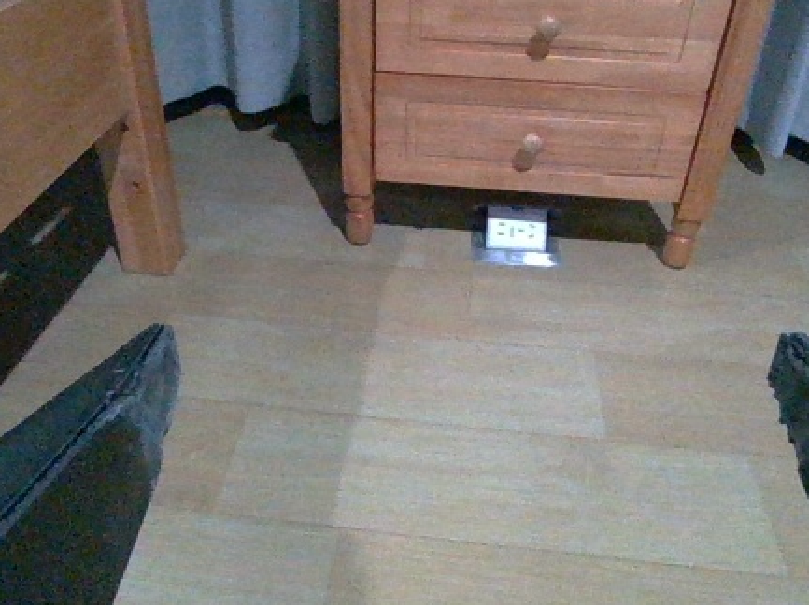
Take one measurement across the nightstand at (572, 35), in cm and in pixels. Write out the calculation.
Actual size ≈ 44.9 cm
Edge pixels: (340, 19), (757, 49)
Size in pixels = √((757 − 340)² + (49 − 19)²) = 418 px
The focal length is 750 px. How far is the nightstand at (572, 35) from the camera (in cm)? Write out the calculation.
Distance = focal length × actual size / size in pixels = 750 × 44.9 / 418 = 80.6 cm
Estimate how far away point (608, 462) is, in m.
0.711
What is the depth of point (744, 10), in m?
0.767
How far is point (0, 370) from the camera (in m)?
0.772
